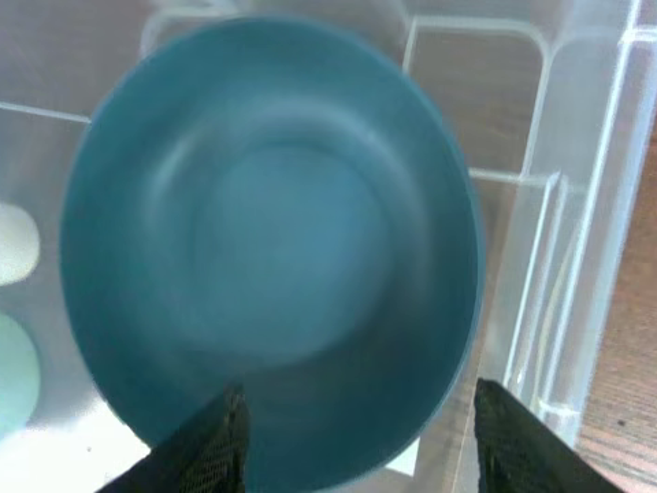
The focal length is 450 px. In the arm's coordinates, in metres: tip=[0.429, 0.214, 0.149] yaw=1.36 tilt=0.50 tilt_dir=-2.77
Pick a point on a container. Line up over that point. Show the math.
Container: pixel (538, 70)
Going straight down, the gripper lands at: (423, 318)
Gap right in the image ≈ 0.052 m
Gap up in the image ≈ 0.122 m
Image right, in the arm's axes = (cos(yaw), sin(yaw)) = (cos(1.36), sin(1.36)) = (0.209, 0.978)
Image up, in the arm's axes = (-sin(yaw), cos(yaw)) = (-0.978, 0.209)
Move = gap right × image right + gap up × image up = 0.052 × (0.209, 0.978) + 0.122 × (-0.978, 0.209) = (-0.108, 0.076) m
Goal = tip + move = (0.429, 0.214) + (-0.108, 0.076) = (0.321, 0.290) m
Length of the move = √((-0.108)² + 0.076²) = 0.132 m
Lined up before moving (within 0.02 m)? 0.132 ≥ 0.02, so no
